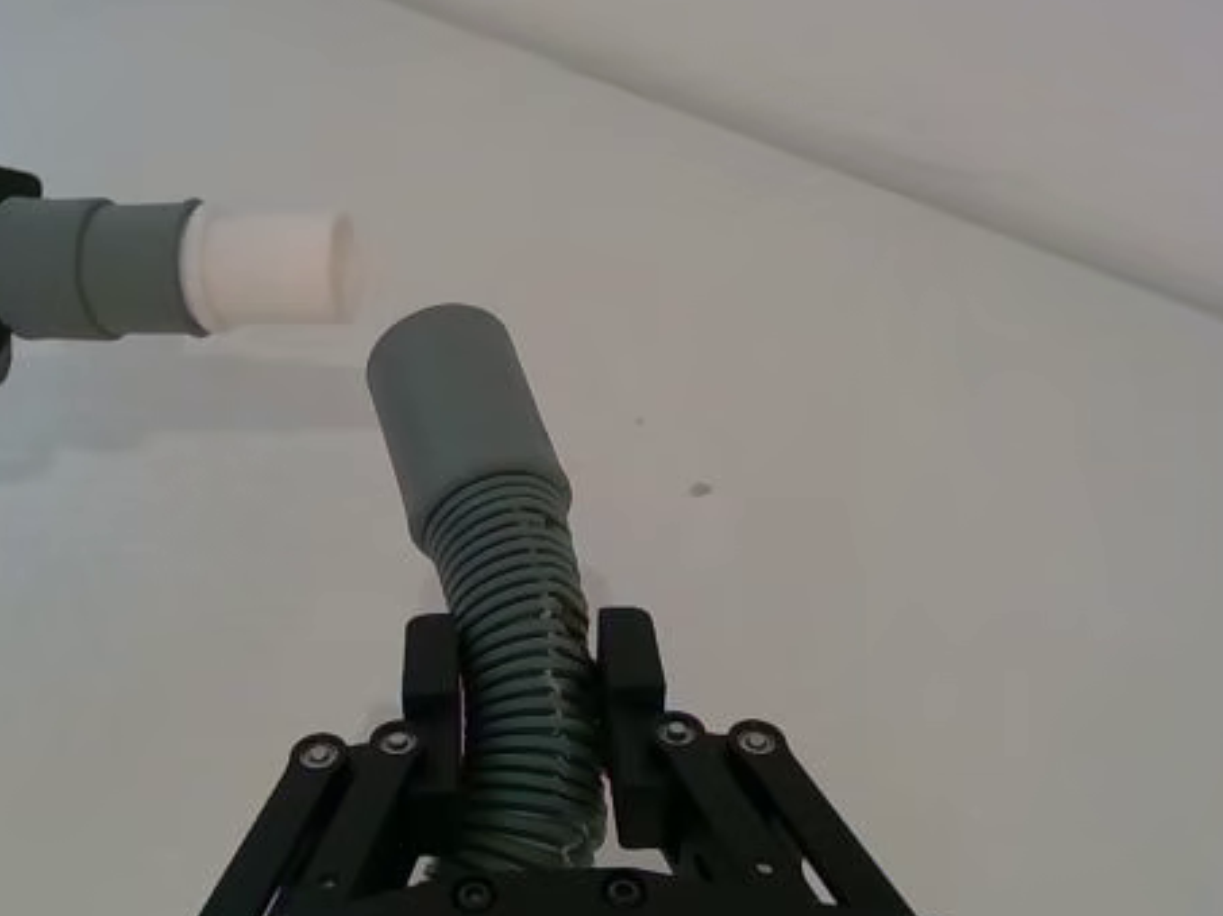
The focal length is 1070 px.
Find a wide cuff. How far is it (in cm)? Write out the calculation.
Pixel: (465, 417)
Endpoints: (383, 437), (531, 393)
Size in pixels = sqrt((531 - 383)**2 + (437 - 393)**2) = 154 px
Physical size ~ 2.6 cm
Distance = focal length * physical size / size in pixels = 1070 * 2.6 / 154 = 18.1 cm
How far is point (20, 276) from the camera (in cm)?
18.3
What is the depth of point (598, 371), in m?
0.29
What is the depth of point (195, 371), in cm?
29.7
